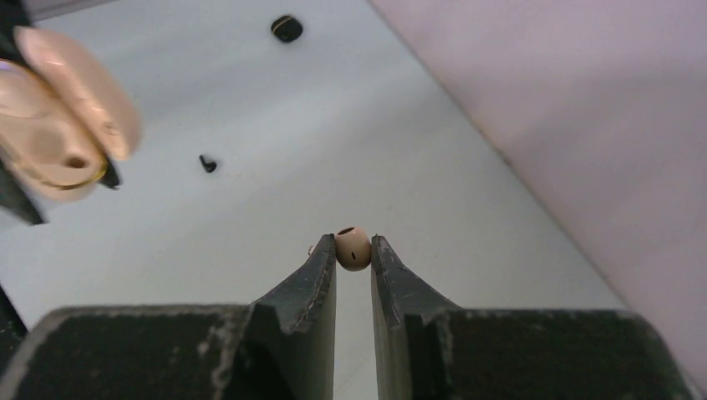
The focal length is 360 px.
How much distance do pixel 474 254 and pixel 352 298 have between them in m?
0.219

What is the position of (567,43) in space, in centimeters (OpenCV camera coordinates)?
(30.1, -22.5, 50.6)

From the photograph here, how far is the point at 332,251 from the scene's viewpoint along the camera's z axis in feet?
0.406

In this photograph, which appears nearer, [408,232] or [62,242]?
[62,242]

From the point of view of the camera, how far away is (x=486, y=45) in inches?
23.50

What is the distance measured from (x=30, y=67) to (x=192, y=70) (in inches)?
18.77

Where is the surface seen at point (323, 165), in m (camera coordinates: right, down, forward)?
(-0.052, -0.057, 0.563)

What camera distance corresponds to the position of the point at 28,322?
1.301 feet

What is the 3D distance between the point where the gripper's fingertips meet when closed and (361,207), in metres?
0.407

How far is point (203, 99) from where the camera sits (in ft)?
1.791

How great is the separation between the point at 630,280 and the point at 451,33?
0.532m

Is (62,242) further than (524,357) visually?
Yes

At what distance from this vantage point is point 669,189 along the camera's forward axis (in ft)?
1.647

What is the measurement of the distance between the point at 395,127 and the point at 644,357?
61.7 centimetres

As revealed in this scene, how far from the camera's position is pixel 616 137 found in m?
0.519

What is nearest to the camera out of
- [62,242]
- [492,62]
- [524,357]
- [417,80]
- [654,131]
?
[524,357]

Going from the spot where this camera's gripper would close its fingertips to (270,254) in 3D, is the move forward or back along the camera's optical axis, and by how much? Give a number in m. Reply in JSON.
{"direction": "forward", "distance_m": 0.345}

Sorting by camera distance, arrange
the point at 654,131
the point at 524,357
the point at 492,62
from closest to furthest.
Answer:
the point at 524,357
the point at 654,131
the point at 492,62

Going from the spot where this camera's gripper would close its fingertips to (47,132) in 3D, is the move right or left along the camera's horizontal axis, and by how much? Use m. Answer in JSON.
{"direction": "left", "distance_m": 0.110}

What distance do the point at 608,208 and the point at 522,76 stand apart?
258mm

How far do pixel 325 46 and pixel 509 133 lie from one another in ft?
1.213

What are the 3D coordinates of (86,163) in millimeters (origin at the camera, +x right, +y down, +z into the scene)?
(-103, -14, 135)

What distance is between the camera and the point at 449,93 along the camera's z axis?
69.6 cm

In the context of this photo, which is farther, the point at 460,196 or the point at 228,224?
the point at 460,196

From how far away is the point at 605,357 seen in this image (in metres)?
0.032

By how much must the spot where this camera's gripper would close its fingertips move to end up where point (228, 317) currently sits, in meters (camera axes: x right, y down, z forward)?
(-0.012, -0.006, -0.115)

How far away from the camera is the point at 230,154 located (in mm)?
528
